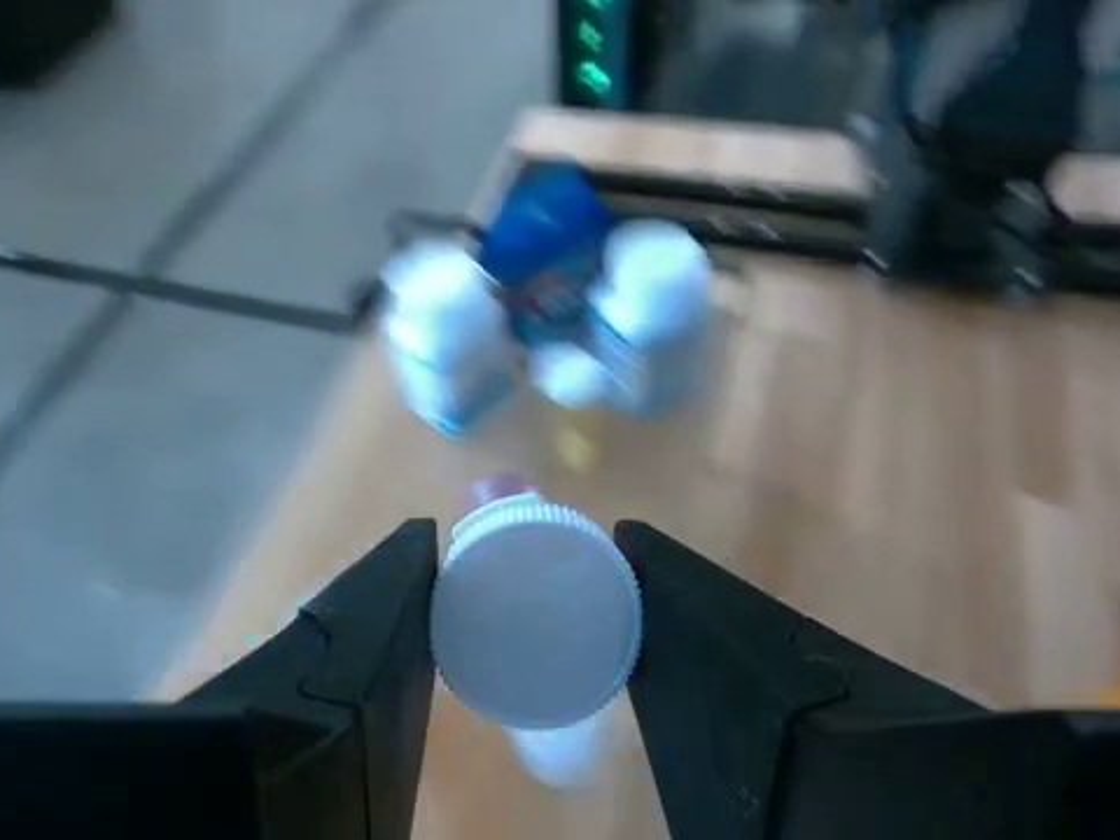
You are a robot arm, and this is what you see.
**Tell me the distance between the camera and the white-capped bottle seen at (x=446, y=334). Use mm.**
The white-capped bottle seen at (x=446, y=334) has a depth from the camera of 347 millimeters.

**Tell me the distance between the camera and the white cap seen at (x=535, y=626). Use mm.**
The white cap seen at (x=535, y=626) has a depth from the camera of 89 millimeters.

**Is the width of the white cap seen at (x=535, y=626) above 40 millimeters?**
no

